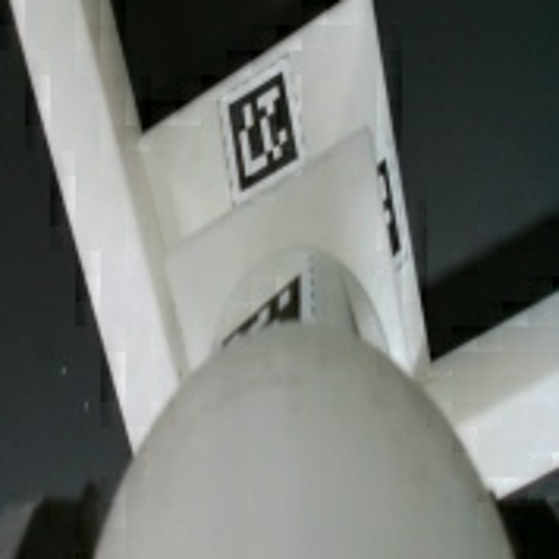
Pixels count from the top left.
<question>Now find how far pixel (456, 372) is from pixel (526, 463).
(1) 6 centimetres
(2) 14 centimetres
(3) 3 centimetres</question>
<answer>(3) 3 centimetres</answer>
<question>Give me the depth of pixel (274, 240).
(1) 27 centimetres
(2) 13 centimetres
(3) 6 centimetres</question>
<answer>(2) 13 centimetres</answer>
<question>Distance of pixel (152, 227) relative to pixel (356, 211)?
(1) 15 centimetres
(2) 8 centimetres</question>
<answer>(2) 8 centimetres</answer>
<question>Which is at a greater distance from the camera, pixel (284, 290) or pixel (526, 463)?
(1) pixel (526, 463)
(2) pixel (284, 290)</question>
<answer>(1) pixel (526, 463)</answer>
